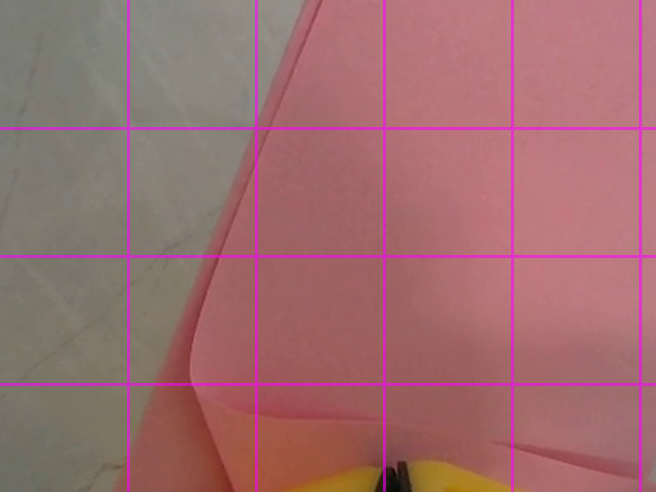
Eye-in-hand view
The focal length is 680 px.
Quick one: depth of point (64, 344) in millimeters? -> approximately 67 mm
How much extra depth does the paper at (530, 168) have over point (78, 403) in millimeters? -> approximately 21 mm
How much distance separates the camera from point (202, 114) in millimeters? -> approximately 67 mm
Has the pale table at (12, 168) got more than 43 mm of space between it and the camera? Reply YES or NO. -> YES
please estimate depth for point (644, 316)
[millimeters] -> approximately 111 mm
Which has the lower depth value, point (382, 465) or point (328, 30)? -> point (328, 30)
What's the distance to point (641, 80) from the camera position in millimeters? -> approximately 96 mm
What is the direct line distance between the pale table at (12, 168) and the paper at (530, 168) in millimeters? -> approximately 62 mm
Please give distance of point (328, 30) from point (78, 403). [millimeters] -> approximately 45 mm
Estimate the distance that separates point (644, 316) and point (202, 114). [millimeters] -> approximately 83 mm
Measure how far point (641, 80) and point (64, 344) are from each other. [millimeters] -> approximately 84 mm
